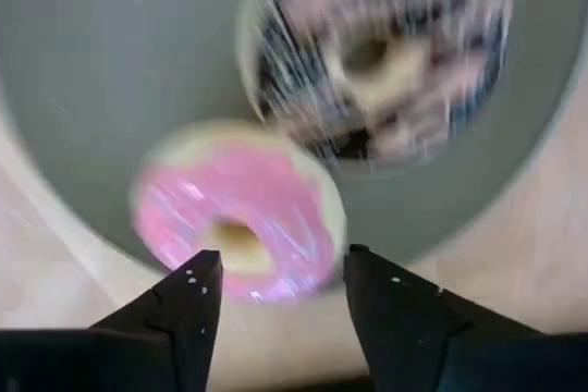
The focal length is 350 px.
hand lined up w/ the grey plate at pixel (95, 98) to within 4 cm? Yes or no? No
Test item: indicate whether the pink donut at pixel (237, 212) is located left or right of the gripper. Left
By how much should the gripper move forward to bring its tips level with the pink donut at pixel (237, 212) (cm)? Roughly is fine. 2 cm
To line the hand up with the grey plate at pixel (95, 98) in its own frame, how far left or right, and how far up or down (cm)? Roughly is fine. Left: 7 cm; up: 4 cm
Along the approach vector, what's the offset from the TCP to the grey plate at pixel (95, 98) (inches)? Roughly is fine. 2 in
